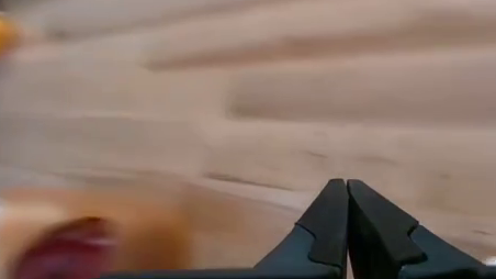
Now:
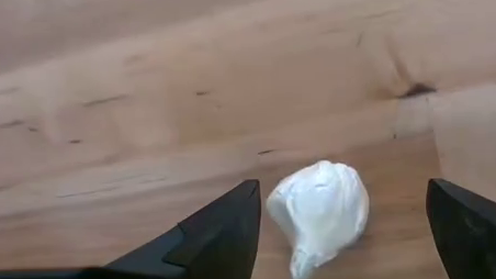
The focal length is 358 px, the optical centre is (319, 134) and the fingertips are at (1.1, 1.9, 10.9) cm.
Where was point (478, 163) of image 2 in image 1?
out of view
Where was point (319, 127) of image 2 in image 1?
out of view
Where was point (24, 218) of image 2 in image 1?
[287, 210]
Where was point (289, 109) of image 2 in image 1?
out of view
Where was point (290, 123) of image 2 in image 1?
out of view
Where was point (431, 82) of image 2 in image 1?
out of view
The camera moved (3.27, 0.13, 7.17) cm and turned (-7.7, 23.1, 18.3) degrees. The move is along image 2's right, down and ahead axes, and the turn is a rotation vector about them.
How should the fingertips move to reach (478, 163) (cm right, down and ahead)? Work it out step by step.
In image 1: out of view, so can't triangulate
Estimated depth ≈ 12.3 cm
Right of the camera = (x - centre x) × depth / focal length = (478 - 319) × 12.3 / 358 = 5.5 cm
Down from the camera = (y - centre y) × depth / focal length = (163 - 134) × 12.3 / 358 = 1.0 cm
From the fingertips = (right, down, depth) - fingertips = (5.5, 1.0, 12.3) - (1.1, 1.9, 10.9) = (4.4, -0.9, 1.4) cm
Would closing now pinch that exact spot? no
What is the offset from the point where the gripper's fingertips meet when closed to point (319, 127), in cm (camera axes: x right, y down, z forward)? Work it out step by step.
In image 1: out of view, so can't triangulate
Estimated depth ≈ 12.9 cm
Right of the camera = (x - centre x) × depth / focal length = (319 - 319) × 12.9 / 358 = 0.0 cm
Down from the camera = (y - centre y) × depth / focal length = (127 - 134) × 12.9 / 358 = -0.3 cm
From the fingertips = (right, down, depth) - fingertips = (0.0, -0.3, 12.9) - (1.1, 1.9, 10.9) = (-1.1, -2.2, 2.0) cm
Would closing now pinch that exact spot? no
